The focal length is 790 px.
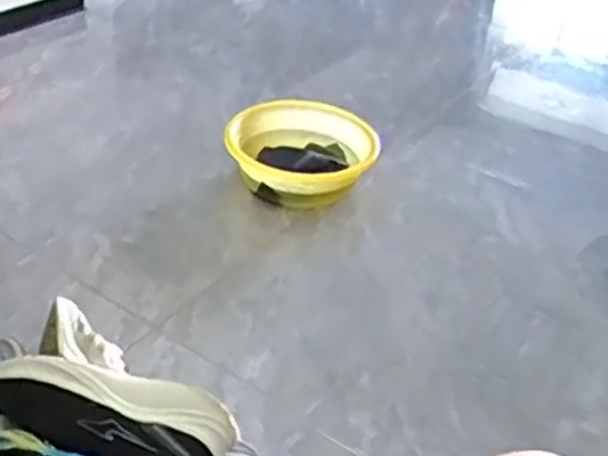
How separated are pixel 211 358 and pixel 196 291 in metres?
0.152

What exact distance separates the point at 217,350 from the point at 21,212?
46.9 centimetres

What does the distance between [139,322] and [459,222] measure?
62.2 cm

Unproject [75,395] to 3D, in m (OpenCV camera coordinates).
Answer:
(-0.246, 0.180, 0.837)

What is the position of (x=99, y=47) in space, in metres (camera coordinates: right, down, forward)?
(-0.528, -0.468, 2.022)

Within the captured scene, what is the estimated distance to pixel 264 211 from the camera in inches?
58.66

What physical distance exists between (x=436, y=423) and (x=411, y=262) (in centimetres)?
33.6

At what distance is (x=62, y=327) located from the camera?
105.1 centimetres

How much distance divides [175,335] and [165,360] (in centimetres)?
7.4

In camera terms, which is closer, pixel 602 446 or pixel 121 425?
pixel 121 425

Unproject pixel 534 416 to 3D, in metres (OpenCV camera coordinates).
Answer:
(0.335, 0.275, 1.154)

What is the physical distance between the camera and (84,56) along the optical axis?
6.501 feet

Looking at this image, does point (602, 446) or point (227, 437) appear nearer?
point (227, 437)

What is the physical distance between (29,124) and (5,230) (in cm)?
35.1

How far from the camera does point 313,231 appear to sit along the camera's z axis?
1.440 metres

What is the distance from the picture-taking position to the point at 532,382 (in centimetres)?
117.9

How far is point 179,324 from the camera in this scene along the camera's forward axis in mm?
1207

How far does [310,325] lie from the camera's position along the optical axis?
48.26 inches

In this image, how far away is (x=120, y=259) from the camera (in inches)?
51.81

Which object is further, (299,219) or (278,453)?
(299,219)

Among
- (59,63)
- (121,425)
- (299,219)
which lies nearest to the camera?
(121,425)

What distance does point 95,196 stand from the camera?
152.0 centimetres

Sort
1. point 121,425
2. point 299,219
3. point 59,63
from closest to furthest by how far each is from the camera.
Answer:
point 121,425 < point 299,219 < point 59,63
